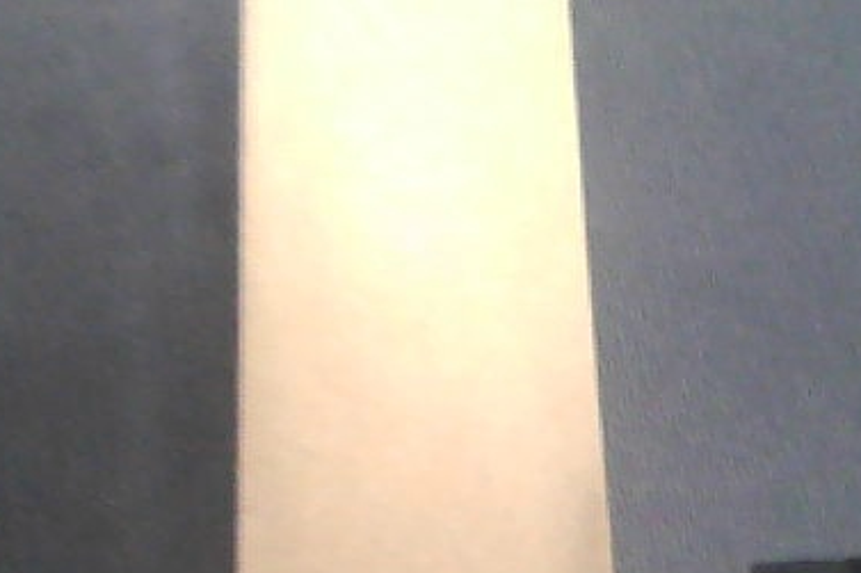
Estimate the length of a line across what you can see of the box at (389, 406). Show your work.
Physical size ~ 5.0 cm
Endpoints: (238, 406), (597, 406)
Apparent size = 597 - 238 = 359 px
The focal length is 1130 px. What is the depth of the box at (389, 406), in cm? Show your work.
Distance from the camera = focal length * physical size / apparent size = 1130 * 5.0 / 359 = 15.7 cm
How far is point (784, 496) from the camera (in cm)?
30.7
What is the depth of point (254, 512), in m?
0.148
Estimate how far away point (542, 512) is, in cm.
14.7
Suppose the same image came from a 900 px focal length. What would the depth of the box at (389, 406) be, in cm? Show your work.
Distance from the camera = focal length * physical size / apparent size = 900 * 5.0 / 359 = 12.5 cm
